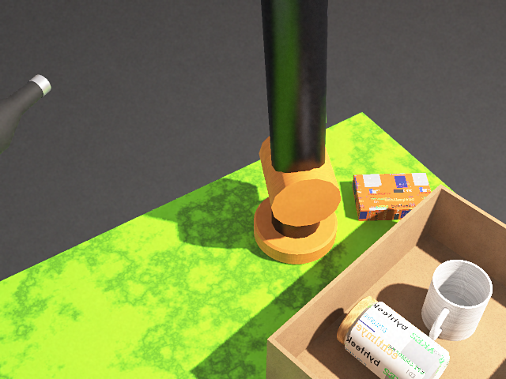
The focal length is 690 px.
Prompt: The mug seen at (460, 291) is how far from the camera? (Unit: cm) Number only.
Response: 108.3

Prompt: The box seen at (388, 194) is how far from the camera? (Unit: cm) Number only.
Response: 121.1

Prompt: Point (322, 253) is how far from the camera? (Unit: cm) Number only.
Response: 114.5

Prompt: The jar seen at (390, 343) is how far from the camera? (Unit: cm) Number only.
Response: 94.8

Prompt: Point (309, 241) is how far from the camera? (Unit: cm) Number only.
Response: 113.5

